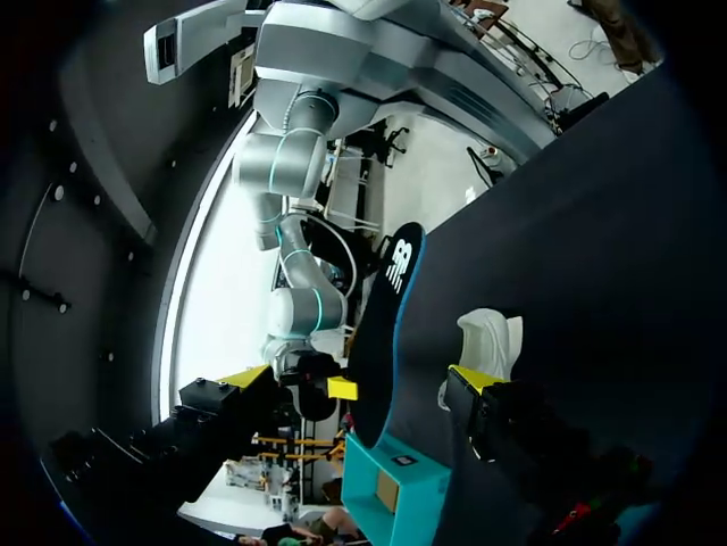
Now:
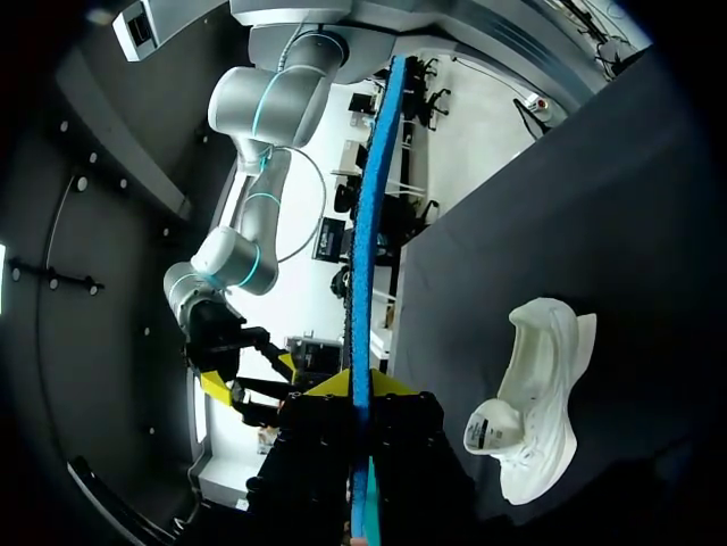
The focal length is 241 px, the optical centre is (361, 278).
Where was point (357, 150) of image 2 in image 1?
[317, 186]
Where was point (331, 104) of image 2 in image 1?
hidden
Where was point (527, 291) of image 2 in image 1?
[468, 305]
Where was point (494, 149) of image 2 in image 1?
[447, 187]
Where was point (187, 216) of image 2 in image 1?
[153, 242]
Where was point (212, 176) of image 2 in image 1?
[178, 204]
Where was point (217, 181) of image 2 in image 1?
[182, 209]
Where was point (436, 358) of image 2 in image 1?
[403, 370]
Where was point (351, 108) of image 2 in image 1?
hidden
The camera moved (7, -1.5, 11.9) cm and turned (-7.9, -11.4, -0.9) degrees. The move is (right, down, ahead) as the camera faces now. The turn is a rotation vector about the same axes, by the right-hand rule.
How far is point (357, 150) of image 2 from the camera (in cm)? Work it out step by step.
Match in image 1: (317, 186)
Lens distortion: too large to triangulate
Depth by eye ~ 307.5 cm
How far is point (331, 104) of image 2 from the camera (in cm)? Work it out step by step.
Match in image 1: hidden, so can't triangulate
Depth by eye ~ 354.5 cm
